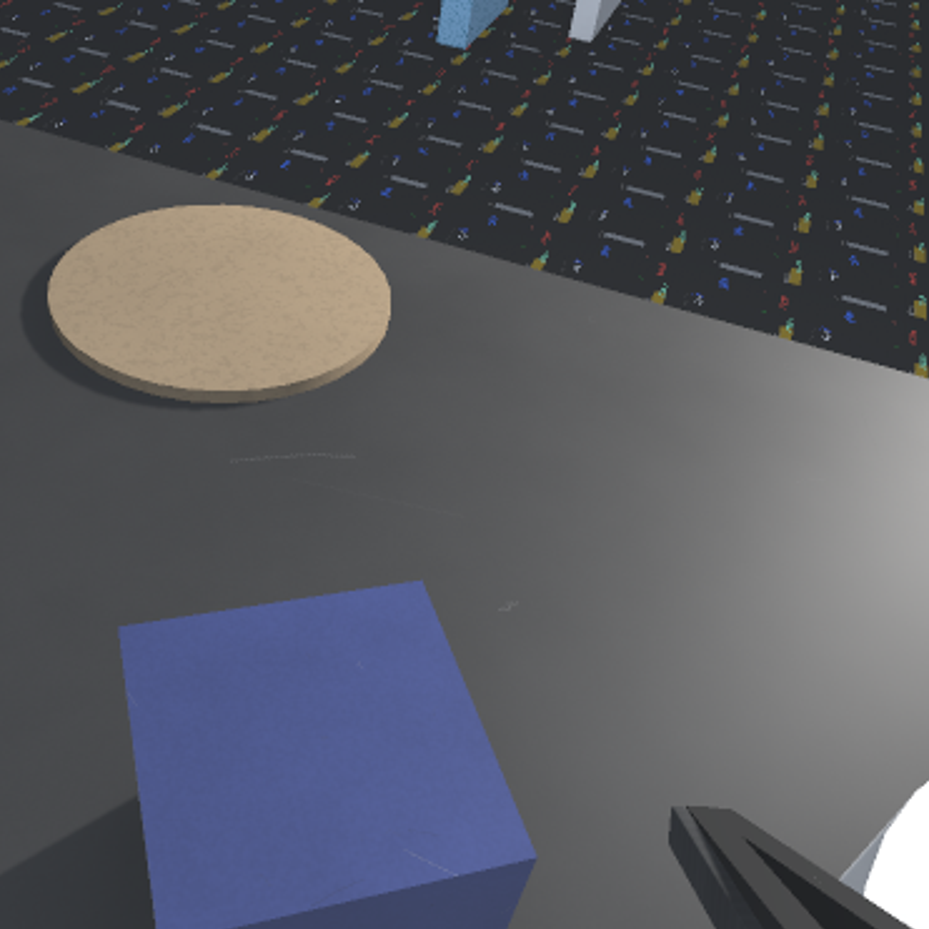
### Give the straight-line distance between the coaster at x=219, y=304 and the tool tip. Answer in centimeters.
My estimate: 20.4 centimeters.

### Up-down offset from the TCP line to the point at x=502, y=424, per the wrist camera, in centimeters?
Roughly 2.8 centimeters up.

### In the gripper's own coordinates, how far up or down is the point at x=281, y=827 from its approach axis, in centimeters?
Moving 1.2 centimeters down aligns it.

